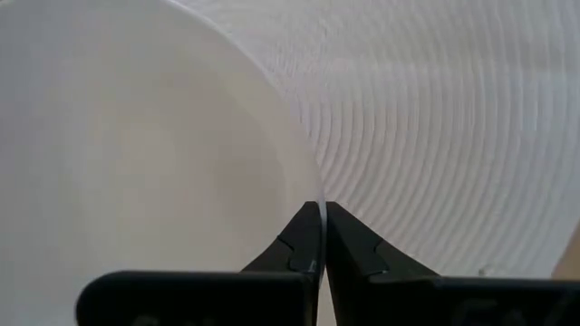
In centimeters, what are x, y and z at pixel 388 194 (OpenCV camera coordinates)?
(5.0, 1.5, 15.4)

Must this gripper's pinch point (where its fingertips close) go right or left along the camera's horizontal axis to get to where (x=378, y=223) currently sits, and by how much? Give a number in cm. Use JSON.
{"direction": "right", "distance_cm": 3.5}

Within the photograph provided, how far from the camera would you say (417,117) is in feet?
0.499

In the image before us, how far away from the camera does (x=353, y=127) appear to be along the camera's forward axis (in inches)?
6.23

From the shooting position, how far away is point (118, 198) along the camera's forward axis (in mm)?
152

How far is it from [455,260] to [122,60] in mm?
194

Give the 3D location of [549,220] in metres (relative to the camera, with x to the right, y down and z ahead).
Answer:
(0.123, 0.026, 0.139)

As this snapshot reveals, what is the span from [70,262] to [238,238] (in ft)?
0.282

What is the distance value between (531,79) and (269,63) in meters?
0.132

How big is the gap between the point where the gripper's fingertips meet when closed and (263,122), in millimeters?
60

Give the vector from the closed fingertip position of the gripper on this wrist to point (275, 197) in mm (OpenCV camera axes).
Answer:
(-18, -3, 34)

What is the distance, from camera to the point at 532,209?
14.0 cm

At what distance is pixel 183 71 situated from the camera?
0.468 feet

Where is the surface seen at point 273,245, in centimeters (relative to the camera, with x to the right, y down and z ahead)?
(-0.5, 1.9, 7.0)

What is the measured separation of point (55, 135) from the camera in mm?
144

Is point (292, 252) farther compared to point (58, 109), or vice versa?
point (58, 109)

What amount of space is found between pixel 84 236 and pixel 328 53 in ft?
0.521

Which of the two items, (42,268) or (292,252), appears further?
(42,268)

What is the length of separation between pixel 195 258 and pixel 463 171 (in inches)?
5.61

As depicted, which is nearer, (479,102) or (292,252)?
(292,252)

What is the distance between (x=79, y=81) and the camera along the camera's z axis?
141 mm

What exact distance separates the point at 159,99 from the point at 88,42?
4.0 cm

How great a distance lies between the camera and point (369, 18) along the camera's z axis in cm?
15.1

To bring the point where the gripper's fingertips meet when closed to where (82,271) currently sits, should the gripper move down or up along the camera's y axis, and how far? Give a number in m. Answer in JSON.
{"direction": "down", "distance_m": 0.034}

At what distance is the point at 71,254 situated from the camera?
0.147 m
